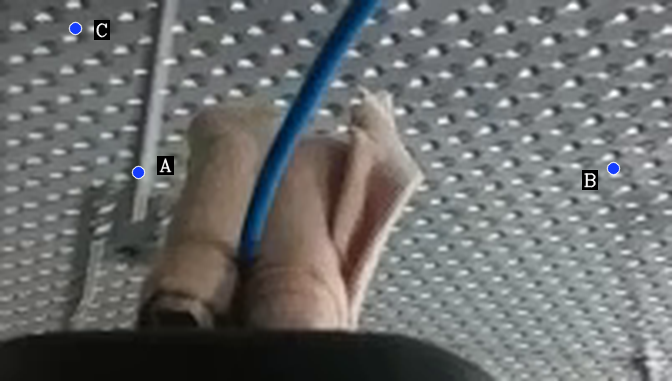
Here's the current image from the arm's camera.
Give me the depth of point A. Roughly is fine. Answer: 32 cm
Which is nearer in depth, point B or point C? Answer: point C
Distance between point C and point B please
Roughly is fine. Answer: 25 cm
